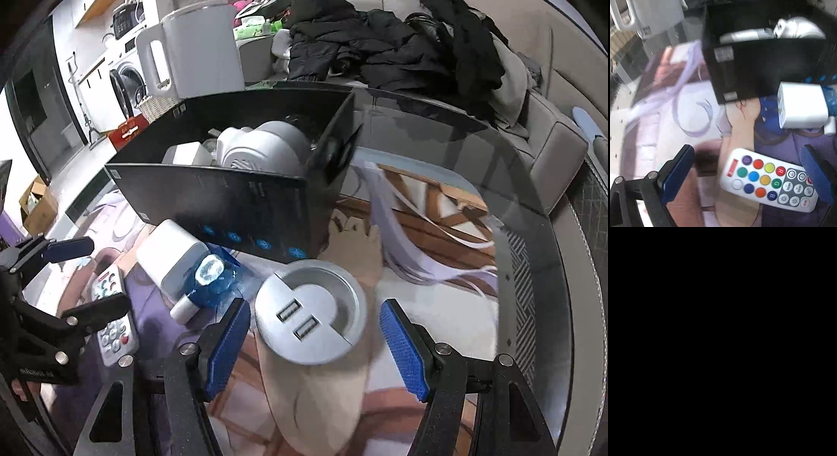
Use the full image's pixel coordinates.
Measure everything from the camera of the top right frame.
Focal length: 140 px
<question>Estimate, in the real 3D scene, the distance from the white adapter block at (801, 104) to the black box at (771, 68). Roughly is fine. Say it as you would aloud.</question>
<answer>Four centimetres.</answer>
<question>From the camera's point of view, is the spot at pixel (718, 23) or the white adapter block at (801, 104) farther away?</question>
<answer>The spot at pixel (718, 23).</answer>
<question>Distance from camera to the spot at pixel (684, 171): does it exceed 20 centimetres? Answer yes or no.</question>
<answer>No.</answer>
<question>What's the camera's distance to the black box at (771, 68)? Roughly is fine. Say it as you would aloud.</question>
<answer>Eleven centimetres.</answer>
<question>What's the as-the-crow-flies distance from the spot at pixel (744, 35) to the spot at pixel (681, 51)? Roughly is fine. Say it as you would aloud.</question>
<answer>Thirteen centimetres.</answer>
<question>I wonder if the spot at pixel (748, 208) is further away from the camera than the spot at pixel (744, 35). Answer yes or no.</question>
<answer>No.</answer>
